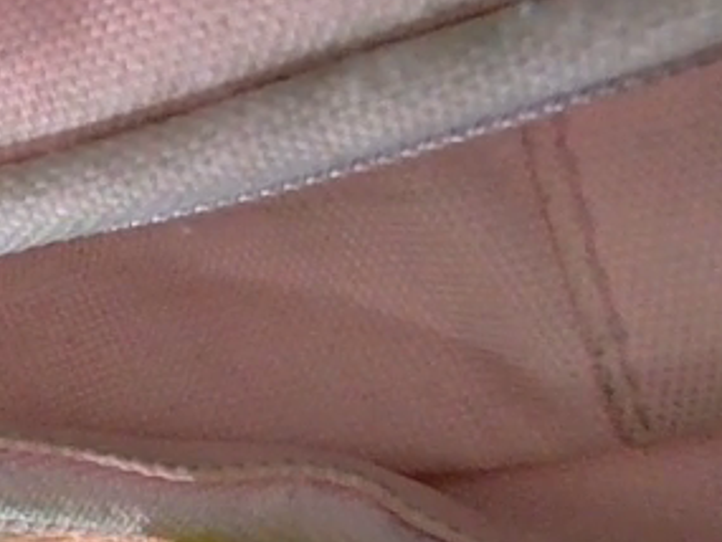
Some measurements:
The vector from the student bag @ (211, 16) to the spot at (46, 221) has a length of 2.0cm.
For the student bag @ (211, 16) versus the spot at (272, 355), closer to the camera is the student bag @ (211, 16).
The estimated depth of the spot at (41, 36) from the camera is 6.8cm.
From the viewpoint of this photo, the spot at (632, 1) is 6.7cm away.
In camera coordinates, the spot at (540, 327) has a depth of 8.6cm.
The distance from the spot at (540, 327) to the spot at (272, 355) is 2.3cm.
